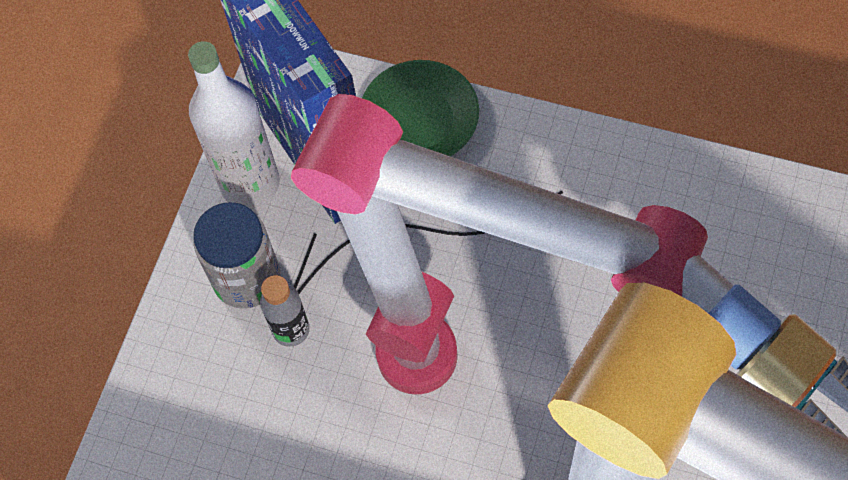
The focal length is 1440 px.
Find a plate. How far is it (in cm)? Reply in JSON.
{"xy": [428, 104], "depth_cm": 181.6}
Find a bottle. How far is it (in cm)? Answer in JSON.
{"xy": [231, 132], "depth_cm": 160.3}
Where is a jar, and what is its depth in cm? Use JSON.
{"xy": [235, 253], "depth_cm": 160.4}
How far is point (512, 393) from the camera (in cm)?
165.7
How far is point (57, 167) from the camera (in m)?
2.52
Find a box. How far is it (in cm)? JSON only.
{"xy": [287, 68], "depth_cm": 150.5}
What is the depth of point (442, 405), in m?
1.66
